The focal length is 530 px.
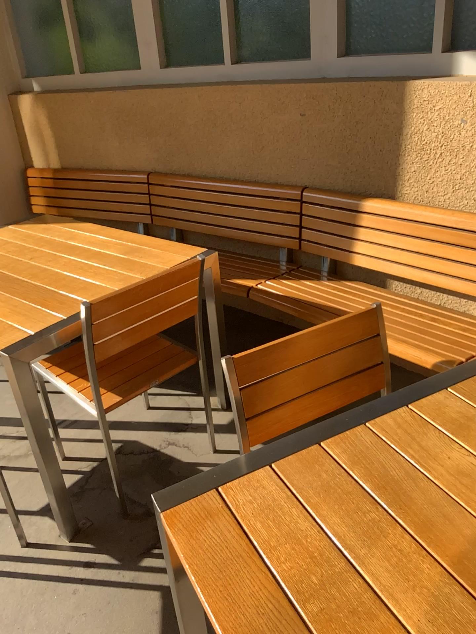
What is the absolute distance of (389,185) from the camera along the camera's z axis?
228 centimetres

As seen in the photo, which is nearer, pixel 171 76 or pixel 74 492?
pixel 74 492

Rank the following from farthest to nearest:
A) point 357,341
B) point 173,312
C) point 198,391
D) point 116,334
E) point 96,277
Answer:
point 198,391, point 96,277, point 173,312, point 116,334, point 357,341

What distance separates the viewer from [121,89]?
121 inches

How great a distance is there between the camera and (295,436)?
47.9 inches

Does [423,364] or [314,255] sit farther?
[314,255]

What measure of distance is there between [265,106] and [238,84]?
203 millimetres

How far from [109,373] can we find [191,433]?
1.75ft

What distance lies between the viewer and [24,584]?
5.44 feet

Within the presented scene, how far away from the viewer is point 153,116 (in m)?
3.02

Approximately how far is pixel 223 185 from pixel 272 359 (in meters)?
1.85

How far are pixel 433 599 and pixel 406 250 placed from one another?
165 centimetres

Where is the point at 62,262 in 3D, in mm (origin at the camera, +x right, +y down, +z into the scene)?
(-688, -205, 2061)

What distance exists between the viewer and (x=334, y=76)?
2312 millimetres

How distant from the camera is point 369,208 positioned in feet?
7.46

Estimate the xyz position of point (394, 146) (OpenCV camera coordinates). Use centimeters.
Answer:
(64, -70, 219)

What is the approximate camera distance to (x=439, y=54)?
6.74ft

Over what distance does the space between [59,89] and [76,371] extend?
213 centimetres

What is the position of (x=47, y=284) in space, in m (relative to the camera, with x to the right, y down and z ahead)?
(-0.68, -0.11, 1.87)

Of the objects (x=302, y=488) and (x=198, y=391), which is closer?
(x=302, y=488)

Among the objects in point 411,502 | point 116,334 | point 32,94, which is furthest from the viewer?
point 32,94

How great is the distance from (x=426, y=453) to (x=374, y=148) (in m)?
1.60

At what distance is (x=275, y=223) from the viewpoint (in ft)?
8.85
